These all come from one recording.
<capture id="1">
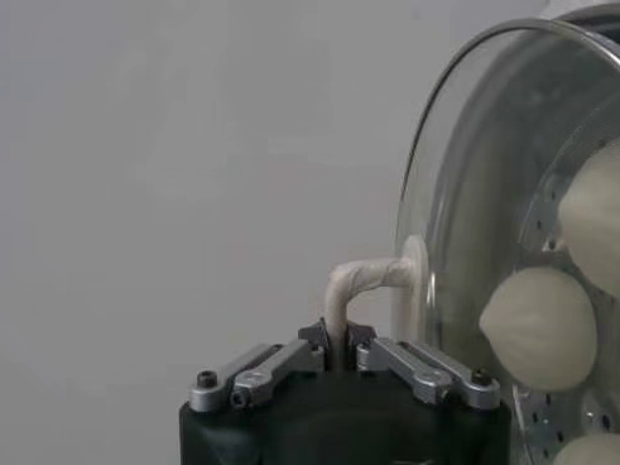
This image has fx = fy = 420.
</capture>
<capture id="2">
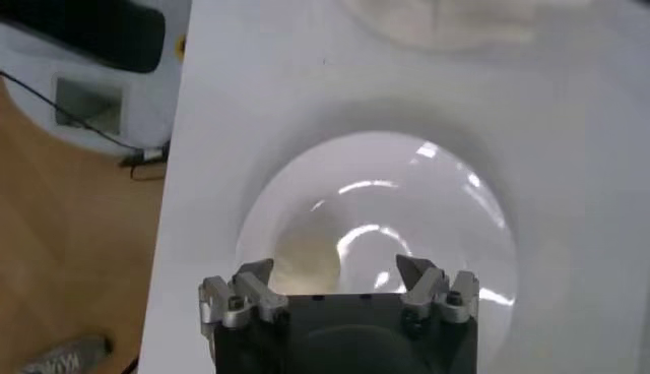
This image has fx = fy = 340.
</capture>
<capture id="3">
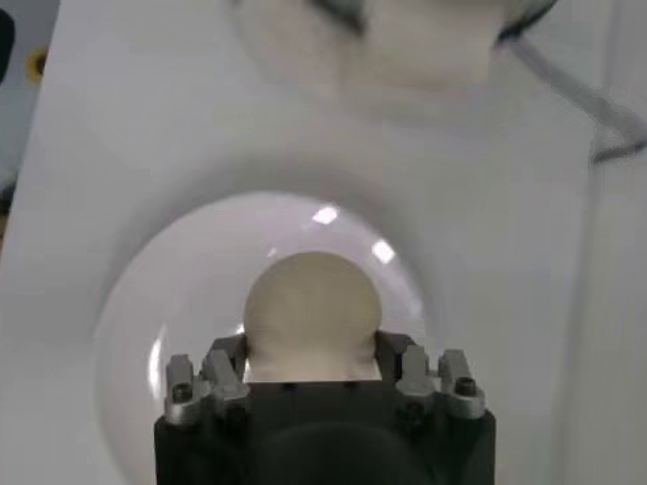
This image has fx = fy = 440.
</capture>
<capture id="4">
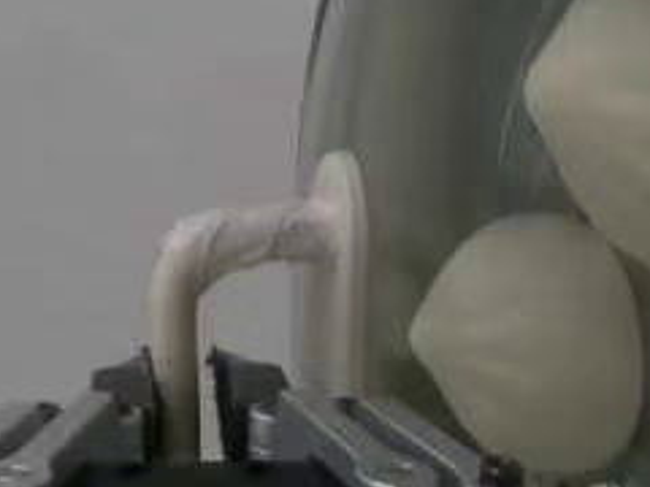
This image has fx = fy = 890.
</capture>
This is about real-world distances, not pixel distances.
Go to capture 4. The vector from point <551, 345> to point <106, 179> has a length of 28.6cm.
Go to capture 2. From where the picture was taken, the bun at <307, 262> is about 36.6cm away.
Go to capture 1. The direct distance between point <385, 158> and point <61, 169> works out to 39.3cm.
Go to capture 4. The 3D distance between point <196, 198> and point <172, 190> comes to 1.5cm.
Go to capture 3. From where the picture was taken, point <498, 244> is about 49.5cm away.
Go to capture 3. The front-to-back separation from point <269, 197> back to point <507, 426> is 8.5cm.
